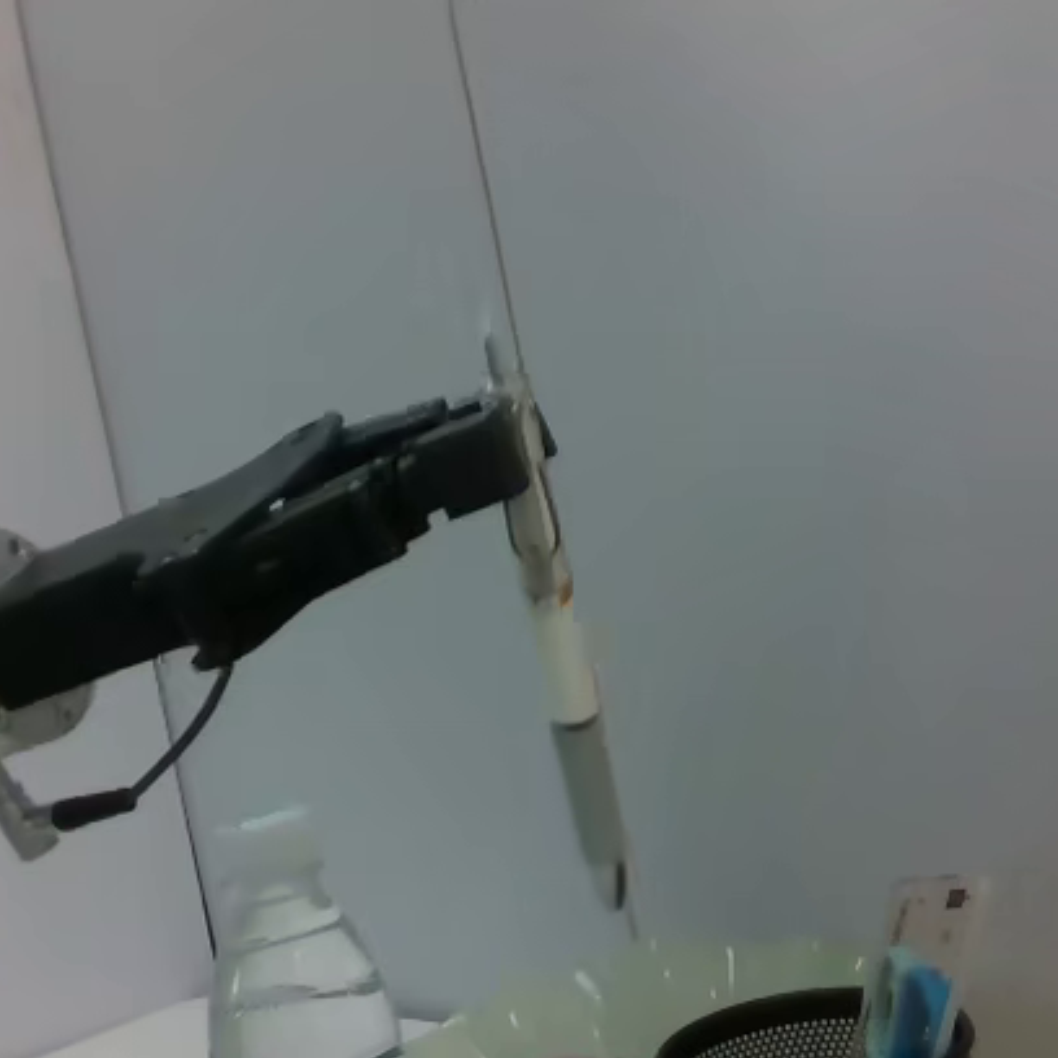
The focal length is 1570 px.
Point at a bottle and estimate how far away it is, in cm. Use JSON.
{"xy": [302, 1022], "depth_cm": 47.6}
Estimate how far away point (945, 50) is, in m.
0.55
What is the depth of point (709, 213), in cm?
63.3
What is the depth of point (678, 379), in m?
0.66
